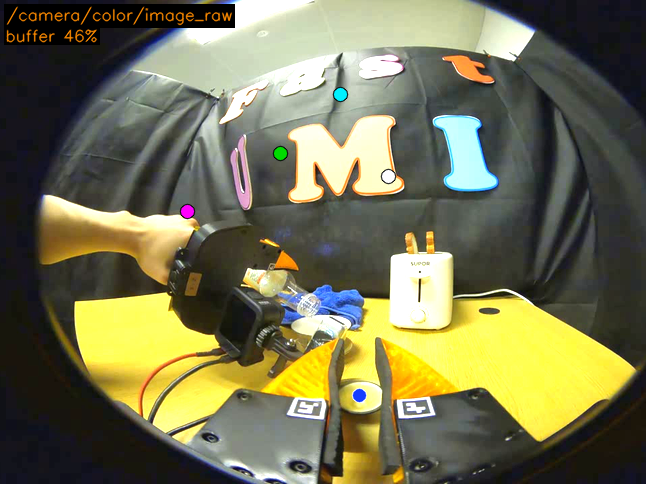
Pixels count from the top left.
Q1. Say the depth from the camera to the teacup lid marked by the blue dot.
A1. 86mm.

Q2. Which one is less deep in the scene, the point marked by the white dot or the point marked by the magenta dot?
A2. The point marked by the white dot.

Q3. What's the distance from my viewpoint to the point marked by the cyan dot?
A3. 655mm.

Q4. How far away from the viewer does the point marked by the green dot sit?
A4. 744mm.

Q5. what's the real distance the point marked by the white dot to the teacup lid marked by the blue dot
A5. 616mm.

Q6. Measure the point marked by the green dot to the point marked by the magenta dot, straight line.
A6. 552mm.

